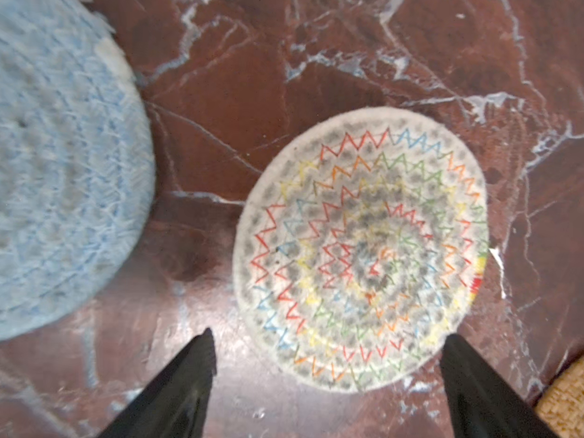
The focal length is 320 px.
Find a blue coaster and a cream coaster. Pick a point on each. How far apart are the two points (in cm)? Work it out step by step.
Blue coaster: at (0, 164), depth ≈ 8.7 cm
Cream coaster: at (361, 252), depth ≈ 11.9 cm
Gap across the image ≈ 10.7 cm
Depth gap = 11.9 - 8.7 = 3.2 cm
Distance = sqrt(gap across the image^2 + depth gap^2) = sqrt(10.7^2 + 3.2^2) = 11.2 cm
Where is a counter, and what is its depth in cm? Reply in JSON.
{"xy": [562, 37], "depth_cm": 13.4}
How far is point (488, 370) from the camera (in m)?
0.076
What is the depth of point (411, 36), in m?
0.117
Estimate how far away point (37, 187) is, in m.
0.090
